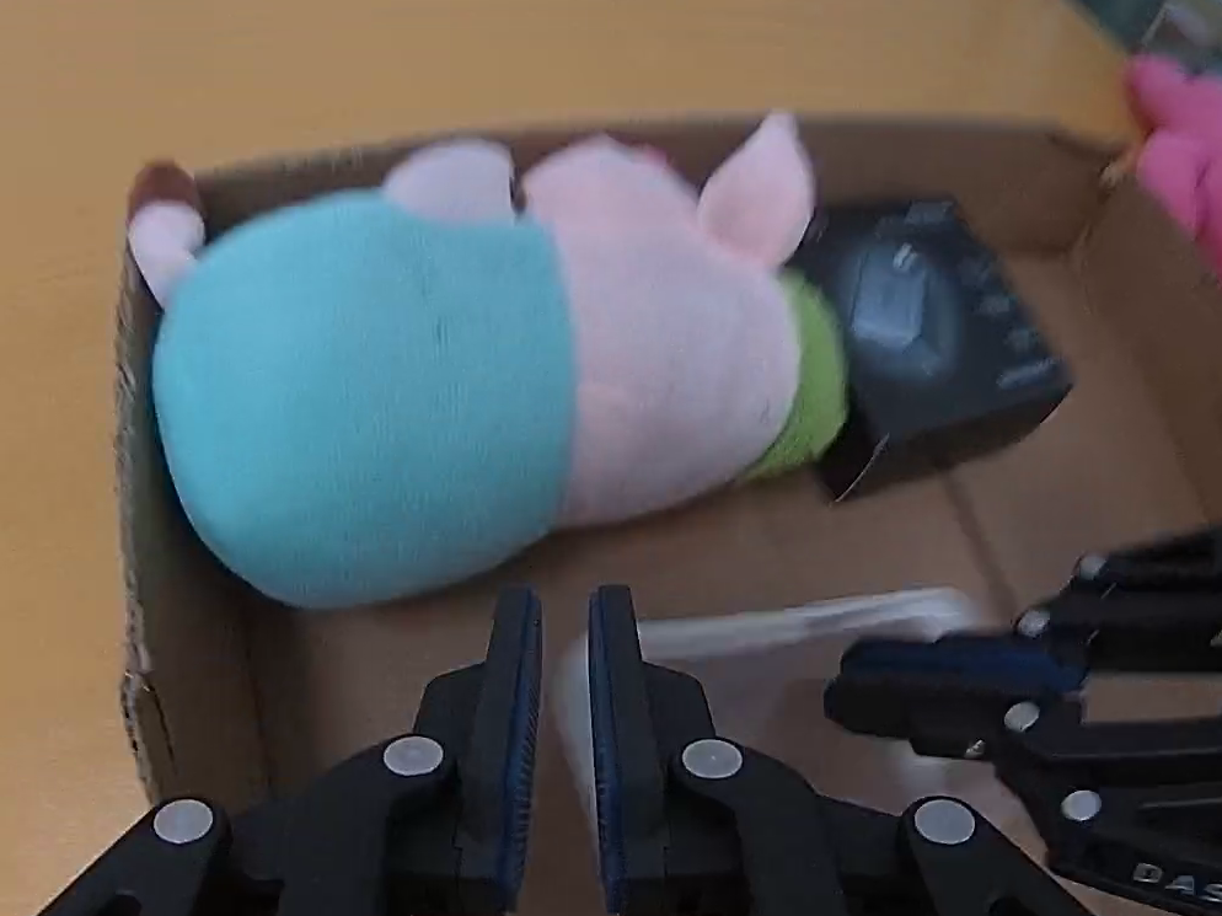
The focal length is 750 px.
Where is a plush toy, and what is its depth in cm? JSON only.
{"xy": [400, 381], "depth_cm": 14.4}
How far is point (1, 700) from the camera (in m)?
0.175
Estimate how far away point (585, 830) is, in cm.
18.4
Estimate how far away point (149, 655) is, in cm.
12.4
